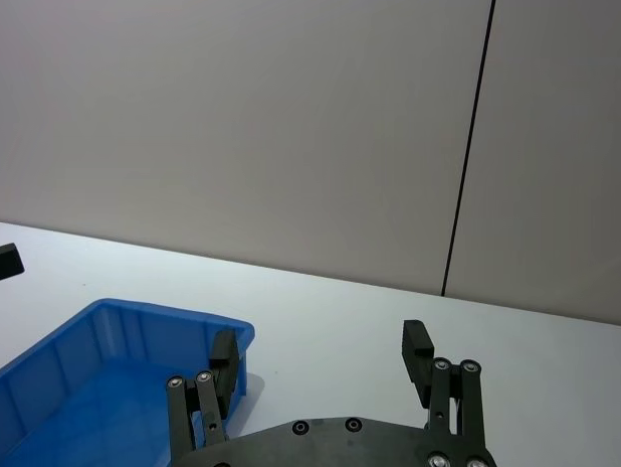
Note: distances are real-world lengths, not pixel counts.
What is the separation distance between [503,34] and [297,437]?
483mm

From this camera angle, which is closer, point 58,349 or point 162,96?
point 58,349

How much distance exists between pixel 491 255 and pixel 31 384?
533 mm

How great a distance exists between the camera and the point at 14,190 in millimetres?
729

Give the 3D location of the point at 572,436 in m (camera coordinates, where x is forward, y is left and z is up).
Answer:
(0.354, -0.236, -0.183)

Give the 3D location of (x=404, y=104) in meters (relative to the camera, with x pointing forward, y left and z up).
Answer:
(0.492, -0.117, 0.160)

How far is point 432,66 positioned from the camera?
0.468 metres

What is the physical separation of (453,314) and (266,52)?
1.383ft

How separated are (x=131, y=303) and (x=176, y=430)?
319 millimetres

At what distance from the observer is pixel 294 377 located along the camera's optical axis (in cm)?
41.4

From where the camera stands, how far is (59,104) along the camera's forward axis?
0.629 metres

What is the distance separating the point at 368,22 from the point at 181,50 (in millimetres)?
259

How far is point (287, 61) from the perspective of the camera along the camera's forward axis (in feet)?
1.676

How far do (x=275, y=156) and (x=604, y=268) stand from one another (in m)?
0.455

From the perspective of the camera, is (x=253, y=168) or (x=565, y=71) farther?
(x=253, y=168)

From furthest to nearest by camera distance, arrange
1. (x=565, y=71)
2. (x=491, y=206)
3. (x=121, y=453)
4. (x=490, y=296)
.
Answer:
1. (x=490, y=296)
2. (x=491, y=206)
3. (x=565, y=71)
4. (x=121, y=453)

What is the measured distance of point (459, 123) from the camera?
48.2 centimetres

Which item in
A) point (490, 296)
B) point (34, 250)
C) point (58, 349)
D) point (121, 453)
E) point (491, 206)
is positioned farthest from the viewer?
point (34, 250)

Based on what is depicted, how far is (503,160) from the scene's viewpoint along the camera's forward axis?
0.485m

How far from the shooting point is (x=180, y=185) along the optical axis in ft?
2.051

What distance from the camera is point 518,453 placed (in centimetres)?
33.8

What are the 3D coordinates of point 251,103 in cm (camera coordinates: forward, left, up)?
(54.4, 8.1, 17.9)

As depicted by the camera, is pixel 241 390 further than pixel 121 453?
Yes
